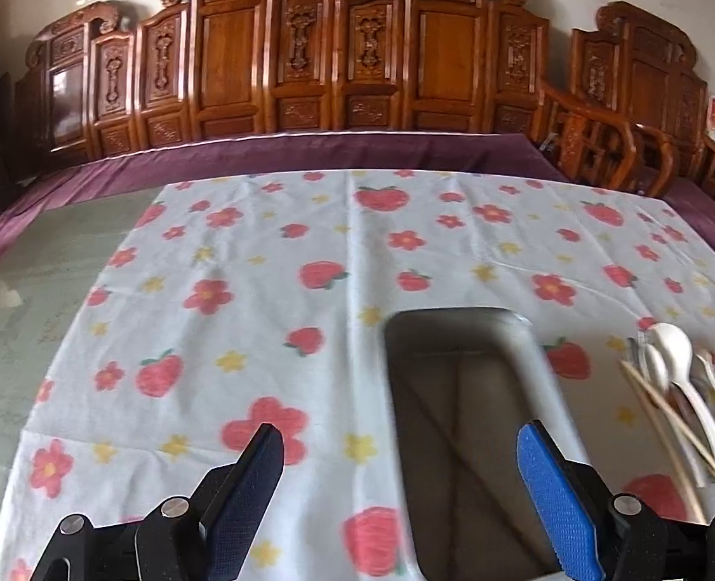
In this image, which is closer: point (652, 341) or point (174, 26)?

point (652, 341)

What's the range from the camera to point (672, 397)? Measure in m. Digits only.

0.282

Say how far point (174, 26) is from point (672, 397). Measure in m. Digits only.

1.582

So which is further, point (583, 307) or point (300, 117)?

point (300, 117)

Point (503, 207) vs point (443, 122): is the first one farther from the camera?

nope

